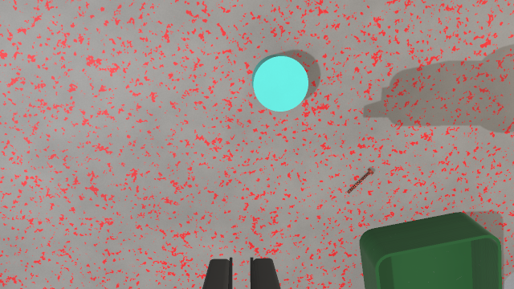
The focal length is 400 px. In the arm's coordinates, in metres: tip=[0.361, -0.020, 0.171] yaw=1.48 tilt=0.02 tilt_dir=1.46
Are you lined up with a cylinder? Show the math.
Cylinder: at (279, 83)
Where the gripper would land: (236, 134)
Gap right in the picture: about 0.030 m
Gap up in the picture: about 0.044 m
Picture right, in the arm's axes = (cos(yaw), sin(yaw)) = (cos(1.48), sin(1.48)) = (0.091, 0.996)
Picture up, in the arm's axes = (-sin(yaw), cos(yaw)) = (-0.996, 0.091)
Move = gap right * picture right + gap up * picture up = 0.030 * (0.091, 0.996) + 0.044 * (-0.996, 0.091) = (-0.041, 0.034) m
Target = tip + move = (0.361, -0.020) + (-0.041, 0.034) = (0.320, 0.014) m
Length of the move = sqrt((-0.041)^2 + 0.034^2) = 0.053 m
Lined up (within 0.02 m)? 0.053 >= 0.02, so no
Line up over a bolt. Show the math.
Bolt: at (361, 180)
Where the gripper would land: (236, 134)
Gap right in the picture: about 0.101 m
Gap up in the picture: about -0.038 m
Picture right, in the arm's axes = (cos(yaw), sin(yaw)) = (cos(1.48), sin(1.48)) = (0.091, 0.996)
Picture up, in the arm's axes = (-sin(yaw), cos(yaw)) = (-0.996, 0.091)
Move = gap right * picture right + gap up * picture up = 0.101 * (0.091, 0.996) + (-0.038) * (-0.996, 0.091) = (0.047, 0.097) m
Target = tip + move = (0.361, -0.020) + (0.047, 0.097) = (0.408, 0.077) m
Length of the move = sqrt(0.047^2 + 0.097^2) = 0.108 m
Lined up before moving (within 0.02 m)? 0.108 >= 0.02, so no
